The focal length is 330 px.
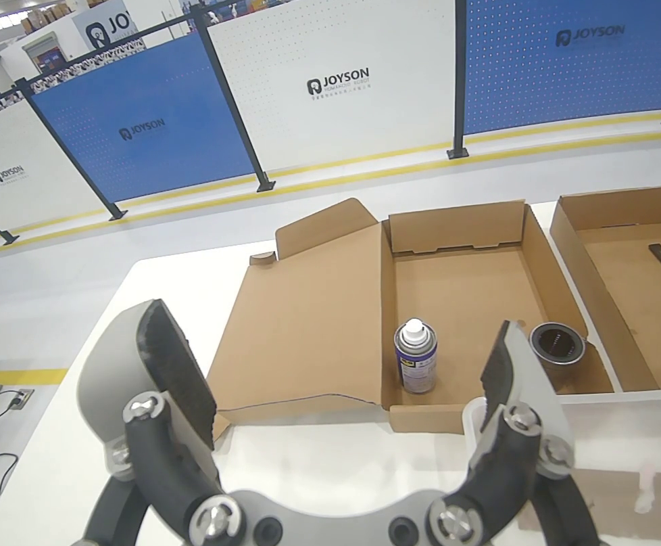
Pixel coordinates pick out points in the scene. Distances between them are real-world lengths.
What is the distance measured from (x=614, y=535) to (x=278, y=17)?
2.50 m

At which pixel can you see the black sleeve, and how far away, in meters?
[556, 345], 0.322 meters

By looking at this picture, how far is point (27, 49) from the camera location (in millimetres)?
2394

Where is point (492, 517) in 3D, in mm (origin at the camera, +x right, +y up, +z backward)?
(33, -49, -59)

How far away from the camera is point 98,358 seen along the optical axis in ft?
0.30

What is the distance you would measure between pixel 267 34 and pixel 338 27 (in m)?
0.43

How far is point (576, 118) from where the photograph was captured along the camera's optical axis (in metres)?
2.18

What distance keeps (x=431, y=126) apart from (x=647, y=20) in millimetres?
1316

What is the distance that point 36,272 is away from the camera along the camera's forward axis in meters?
2.49

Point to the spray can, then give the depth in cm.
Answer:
(416, 356), 31.6 cm

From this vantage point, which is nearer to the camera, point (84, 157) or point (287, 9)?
point (287, 9)

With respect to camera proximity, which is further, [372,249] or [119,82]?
[119,82]

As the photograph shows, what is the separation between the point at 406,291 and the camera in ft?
1.62

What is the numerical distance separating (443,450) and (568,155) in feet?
7.77

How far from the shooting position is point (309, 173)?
257.3 cm

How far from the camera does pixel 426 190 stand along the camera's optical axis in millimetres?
2075

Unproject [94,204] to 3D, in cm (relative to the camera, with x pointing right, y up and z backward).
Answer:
(-215.5, 62.9, -297.5)

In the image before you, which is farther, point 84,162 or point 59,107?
point 84,162

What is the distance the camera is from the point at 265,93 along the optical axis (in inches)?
88.32
